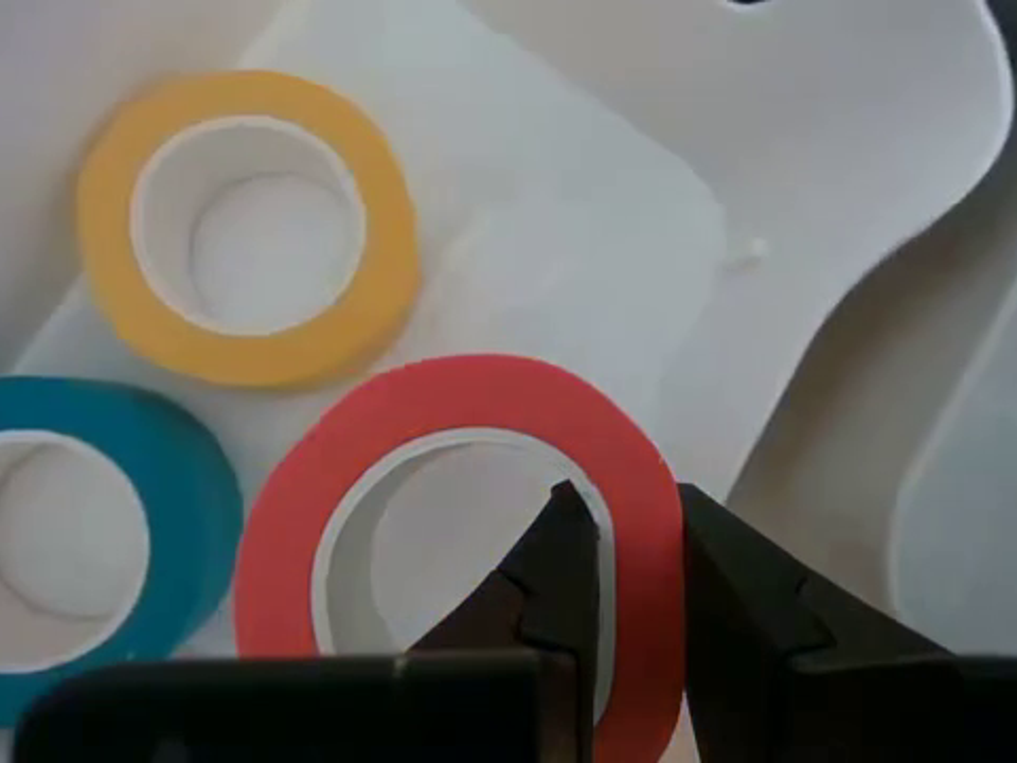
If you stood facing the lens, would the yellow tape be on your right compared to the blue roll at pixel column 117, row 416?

No

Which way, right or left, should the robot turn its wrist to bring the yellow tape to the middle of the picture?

Left

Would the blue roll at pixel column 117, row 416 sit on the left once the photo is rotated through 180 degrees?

No

